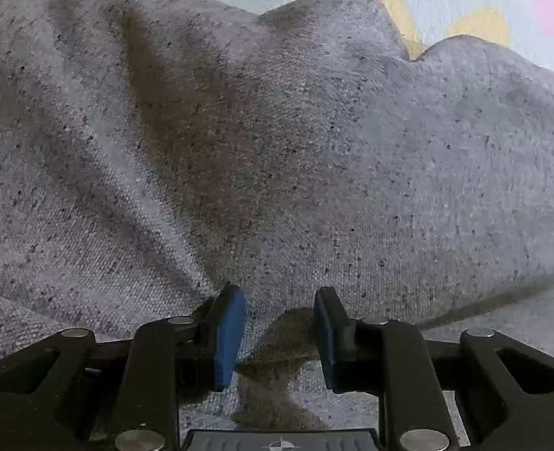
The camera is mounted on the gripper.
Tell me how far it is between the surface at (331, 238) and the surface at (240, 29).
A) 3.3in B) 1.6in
A)

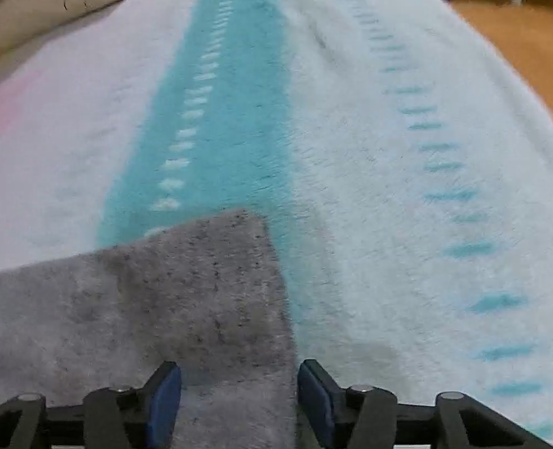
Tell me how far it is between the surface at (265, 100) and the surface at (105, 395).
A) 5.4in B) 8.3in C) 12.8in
B)

